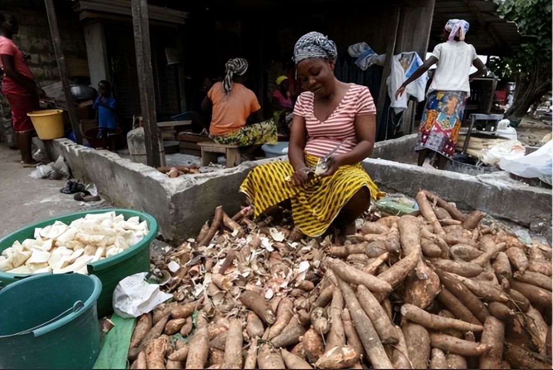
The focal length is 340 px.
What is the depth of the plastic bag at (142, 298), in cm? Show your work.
Edge pixels: (114, 312), (158, 284)
Physical size ≈ 30.9 cm
Apparent size = √((158 − 114)² + (312 − 284)²) = 52 px
Depth = focal length × physical size / apparent size = 340 × 30.9 / 52 = 202.0 cm
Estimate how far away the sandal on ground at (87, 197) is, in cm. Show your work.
Edge pixels: (73, 196), (100, 199)
Physical size ≈ 30.5 cm
Apparent size = √((100 − 73)² + (199 − 196)²) = 27 px
Depth = focal length × physical size / apparent size = 340 × 30.5 / 27 = 384.1 cm
